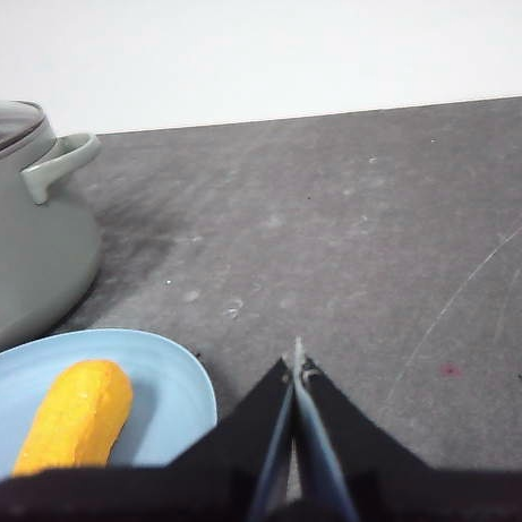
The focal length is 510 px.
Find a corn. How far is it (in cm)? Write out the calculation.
Pixel: (80, 416)
Edges: (38, 407), (114, 441)
Size in pixels = sqrt((114 - 38)**2 + (441 - 407)**2) = 83 px
True size ~ 4.1 cm
Distance = focal length * true size / size in pixels = 510 * 4.1 / 83 = 25.2 cm
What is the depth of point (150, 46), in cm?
76.6
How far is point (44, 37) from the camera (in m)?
0.790
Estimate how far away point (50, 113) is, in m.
0.870
